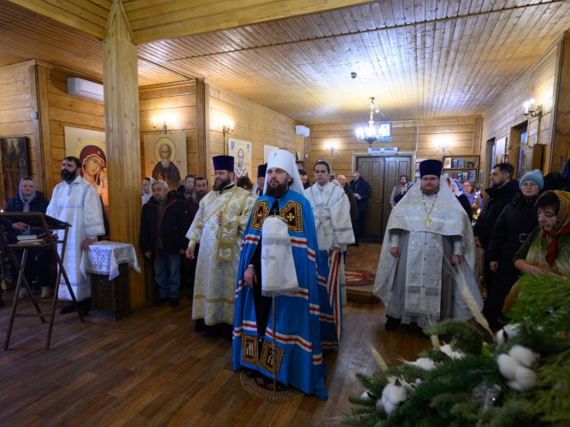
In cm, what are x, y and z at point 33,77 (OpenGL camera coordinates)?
(-390, 211, -527)

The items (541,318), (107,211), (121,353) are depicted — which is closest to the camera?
(541,318)

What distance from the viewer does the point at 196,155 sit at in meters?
6.93

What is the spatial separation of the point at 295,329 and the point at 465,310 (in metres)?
2.01

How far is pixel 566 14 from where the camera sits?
4.05 metres

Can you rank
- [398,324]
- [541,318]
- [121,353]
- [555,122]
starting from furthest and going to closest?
[555,122]
[398,324]
[121,353]
[541,318]

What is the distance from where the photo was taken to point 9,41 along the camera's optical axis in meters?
4.49

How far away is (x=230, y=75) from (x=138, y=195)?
3.25 m

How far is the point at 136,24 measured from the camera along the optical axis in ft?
13.9

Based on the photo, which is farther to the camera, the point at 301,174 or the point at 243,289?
the point at 301,174

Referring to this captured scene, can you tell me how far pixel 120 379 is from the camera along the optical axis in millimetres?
2818

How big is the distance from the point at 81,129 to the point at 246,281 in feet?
16.6

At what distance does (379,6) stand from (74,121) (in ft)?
16.7

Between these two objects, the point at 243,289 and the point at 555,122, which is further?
the point at 555,122

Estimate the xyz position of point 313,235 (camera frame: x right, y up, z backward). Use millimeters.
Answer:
(214, -169, -2716)

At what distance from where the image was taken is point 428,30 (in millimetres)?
4434

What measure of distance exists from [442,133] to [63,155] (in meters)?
10.1

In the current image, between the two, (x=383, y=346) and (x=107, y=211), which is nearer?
(x=383, y=346)

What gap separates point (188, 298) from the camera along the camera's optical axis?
4.87 m

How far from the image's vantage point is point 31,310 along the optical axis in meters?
4.30

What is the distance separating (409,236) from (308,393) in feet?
6.31

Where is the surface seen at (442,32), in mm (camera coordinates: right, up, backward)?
(1972, 2286, -4493)

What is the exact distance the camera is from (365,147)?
459 inches
